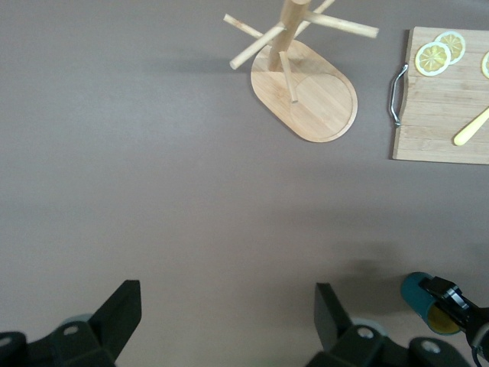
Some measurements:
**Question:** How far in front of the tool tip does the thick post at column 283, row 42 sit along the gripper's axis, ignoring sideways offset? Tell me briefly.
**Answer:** 23.6 cm in the pointing direction.

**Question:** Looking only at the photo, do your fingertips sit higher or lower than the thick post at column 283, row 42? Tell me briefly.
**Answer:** In the photo, the fingertips appear lower than the thick post at column 283, row 42.

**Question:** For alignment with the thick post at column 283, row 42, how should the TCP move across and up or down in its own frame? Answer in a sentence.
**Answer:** Move the gripper 5.6 cm right and 22.8 cm up.

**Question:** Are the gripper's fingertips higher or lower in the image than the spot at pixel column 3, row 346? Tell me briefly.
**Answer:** The gripper's fingertips are higher in the image.

